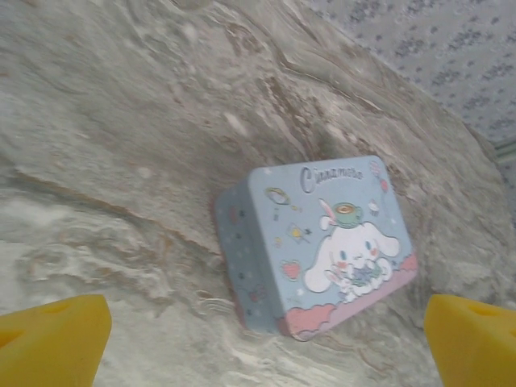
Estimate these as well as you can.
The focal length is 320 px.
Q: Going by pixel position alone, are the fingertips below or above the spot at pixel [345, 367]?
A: The fingertips appear above the spot at pixel [345, 367] in the picture.
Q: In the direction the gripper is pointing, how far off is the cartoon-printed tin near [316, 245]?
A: 138 millimeters in the pointing direction.
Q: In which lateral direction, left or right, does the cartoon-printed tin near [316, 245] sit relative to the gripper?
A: The cartoon-printed tin near [316, 245]? right.
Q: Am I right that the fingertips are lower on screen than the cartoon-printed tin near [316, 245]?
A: Yes.
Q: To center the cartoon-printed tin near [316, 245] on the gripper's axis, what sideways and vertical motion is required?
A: You'd move 40 millimeters to the right and 71 millimeters down.
